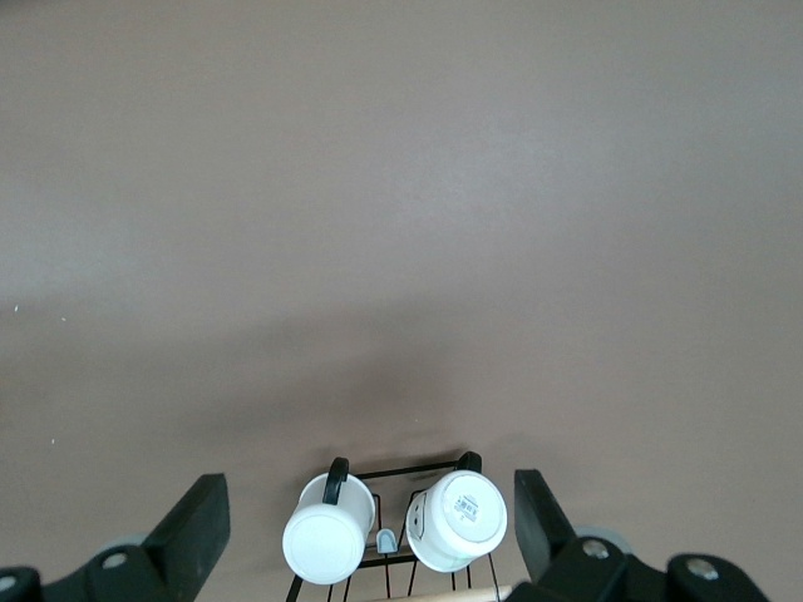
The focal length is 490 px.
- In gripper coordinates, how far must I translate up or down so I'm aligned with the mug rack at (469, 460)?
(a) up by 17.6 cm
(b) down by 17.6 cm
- b
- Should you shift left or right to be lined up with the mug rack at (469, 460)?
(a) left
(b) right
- b
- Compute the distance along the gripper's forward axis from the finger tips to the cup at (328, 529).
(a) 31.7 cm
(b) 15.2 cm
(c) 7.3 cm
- a
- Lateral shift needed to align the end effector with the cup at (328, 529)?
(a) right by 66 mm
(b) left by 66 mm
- b
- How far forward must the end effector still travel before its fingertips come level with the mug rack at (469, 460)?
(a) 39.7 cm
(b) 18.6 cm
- a
